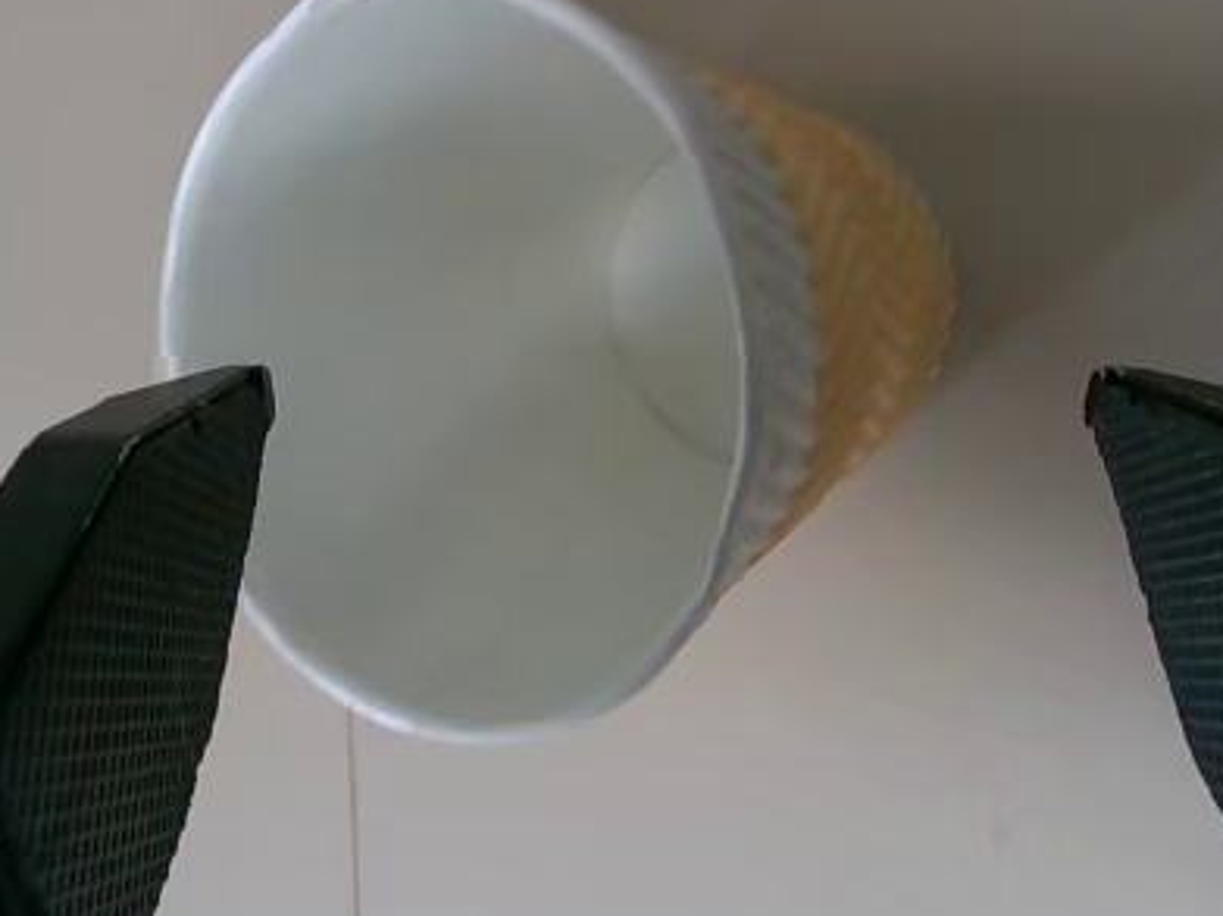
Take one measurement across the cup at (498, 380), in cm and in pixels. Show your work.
Actual span ≈ 7.4 cm
Edge pixels: (192, 157), (746, 560)
Span in the image = √((746 − 192)² + (560 − 157)²) = 685 px
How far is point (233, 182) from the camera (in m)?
0.14
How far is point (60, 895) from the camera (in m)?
0.06
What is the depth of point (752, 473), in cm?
11.2
